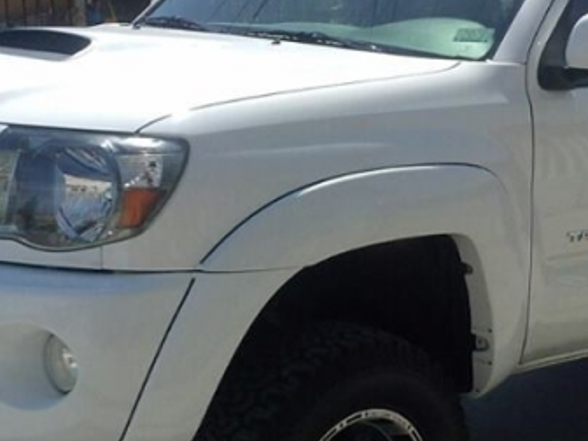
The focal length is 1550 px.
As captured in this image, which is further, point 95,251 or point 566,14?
point 566,14

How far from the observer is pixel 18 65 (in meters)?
4.06

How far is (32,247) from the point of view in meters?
3.54

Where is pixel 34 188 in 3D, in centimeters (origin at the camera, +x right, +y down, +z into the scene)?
(-59, -7, 356)

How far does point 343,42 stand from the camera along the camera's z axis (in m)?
4.55

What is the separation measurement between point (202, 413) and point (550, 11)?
65.3 inches

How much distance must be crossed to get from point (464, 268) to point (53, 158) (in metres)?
1.21

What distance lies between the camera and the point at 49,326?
11.2 feet

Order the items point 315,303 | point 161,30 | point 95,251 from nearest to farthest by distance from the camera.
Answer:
point 95,251 → point 315,303 → point 161,30

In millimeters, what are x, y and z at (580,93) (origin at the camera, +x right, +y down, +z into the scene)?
(821, -364, 4425)

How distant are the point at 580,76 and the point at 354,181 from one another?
96 centimetres

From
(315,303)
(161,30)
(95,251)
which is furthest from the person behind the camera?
(161,30)

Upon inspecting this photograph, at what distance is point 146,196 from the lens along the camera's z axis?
3466mm

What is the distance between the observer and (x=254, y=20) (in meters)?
4.93

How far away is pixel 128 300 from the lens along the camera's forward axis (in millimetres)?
3397

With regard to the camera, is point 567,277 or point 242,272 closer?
point 242,272

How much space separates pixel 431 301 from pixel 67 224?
118cm

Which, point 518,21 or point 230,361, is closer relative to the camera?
point 230,361

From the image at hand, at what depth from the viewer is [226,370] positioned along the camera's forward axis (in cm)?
371

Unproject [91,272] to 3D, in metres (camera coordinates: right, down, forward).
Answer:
(-0.45, 0.12, 3.47)

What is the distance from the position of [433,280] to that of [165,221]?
40.7 inches

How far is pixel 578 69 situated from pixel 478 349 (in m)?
0.84

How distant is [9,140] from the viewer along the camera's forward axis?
11.8 feet
